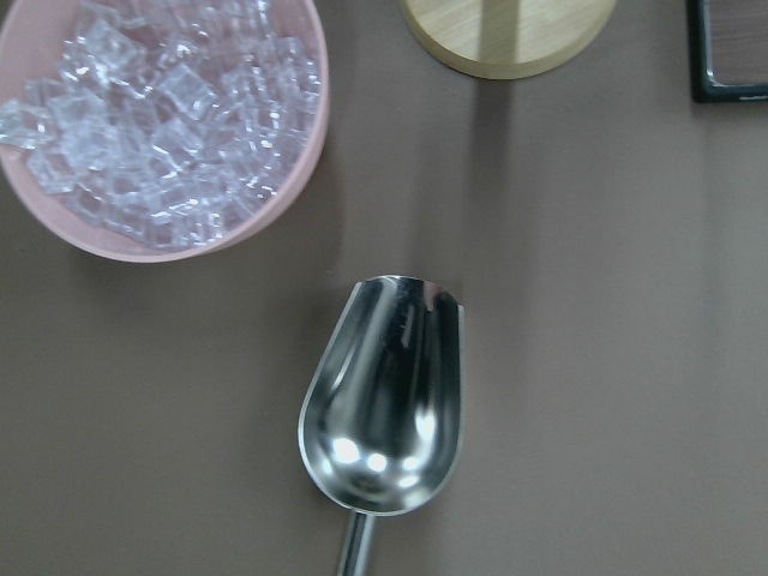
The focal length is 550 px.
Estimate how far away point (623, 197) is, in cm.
35.5
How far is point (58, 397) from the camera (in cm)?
39.7
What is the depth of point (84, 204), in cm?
32.9
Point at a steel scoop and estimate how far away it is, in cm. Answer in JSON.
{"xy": [379, 420], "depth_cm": 32.9}
